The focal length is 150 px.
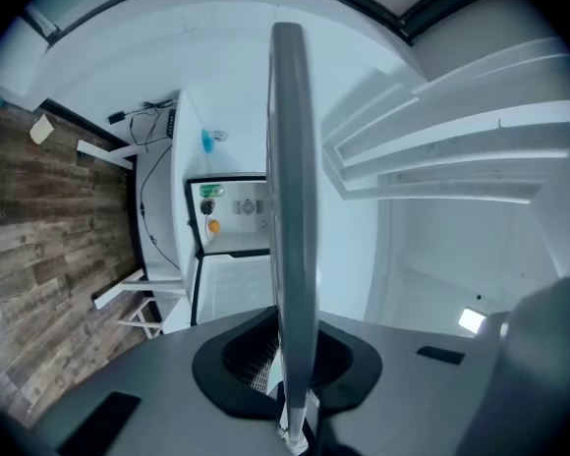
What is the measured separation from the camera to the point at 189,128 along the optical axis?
57.1cm

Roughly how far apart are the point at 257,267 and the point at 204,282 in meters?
0.26

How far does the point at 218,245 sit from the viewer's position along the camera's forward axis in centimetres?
79.5

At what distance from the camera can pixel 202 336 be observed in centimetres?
5.9

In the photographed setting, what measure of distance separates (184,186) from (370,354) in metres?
0.77

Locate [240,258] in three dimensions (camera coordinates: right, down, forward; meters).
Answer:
(-0.224, 0.155, 0.715)

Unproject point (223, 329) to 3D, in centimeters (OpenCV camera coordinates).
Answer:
(-3.3, 5.5, 6.7)

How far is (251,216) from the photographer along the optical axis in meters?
0.91

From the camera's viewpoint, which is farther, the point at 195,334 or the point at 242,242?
the point at 242,242

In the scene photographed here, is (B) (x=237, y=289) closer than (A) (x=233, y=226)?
Yes

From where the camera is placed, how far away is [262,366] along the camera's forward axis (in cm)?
7.8

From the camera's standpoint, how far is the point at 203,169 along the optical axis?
84.7 centimetres

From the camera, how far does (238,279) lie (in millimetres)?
632

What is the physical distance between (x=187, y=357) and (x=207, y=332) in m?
0.02

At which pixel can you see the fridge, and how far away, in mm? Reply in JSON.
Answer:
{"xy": [229, 217], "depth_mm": 879}

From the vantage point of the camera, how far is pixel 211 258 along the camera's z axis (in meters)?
0.67

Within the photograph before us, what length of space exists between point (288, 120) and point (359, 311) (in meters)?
1.77

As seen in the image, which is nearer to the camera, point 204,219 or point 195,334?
point 195,334
